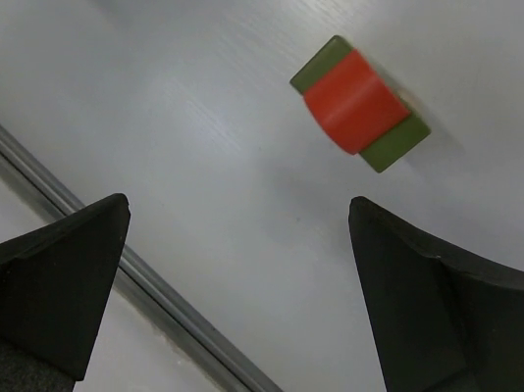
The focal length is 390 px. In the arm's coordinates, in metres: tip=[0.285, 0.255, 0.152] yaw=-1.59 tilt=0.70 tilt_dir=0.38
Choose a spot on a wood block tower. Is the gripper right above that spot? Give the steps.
Wood block tower: pixel (357, 105)
Where the gripper would land: (304, 138)
Error right in the image ≈ 0.040 m
Error up in the image ≈ 0.037 m
Image right, in the arm's axes = (cos(yaw), sin(yaw)) = (cos(-1.59), sin(-1.59)) = (-0.019, -1.000)
Image up, in the arm's axes = (-sin(yaw), cos(yaw)) = (1.000, -0.019)
Move = error right × image right + error up × image up = 0.040 × (-0.019, -1.000) + 0.037 × (1.000, -0.019) = (0.036, -0.041) m
Goal = tip + move = (0.285, 0.255) + (0.036, -0.041) = (0.321, 0.214) m
Length of the move = √(0.036² + (-0.041)²) = 0.055 m
Lined up (within 0.02 m)? 0.055 ≥ 0.02, so no
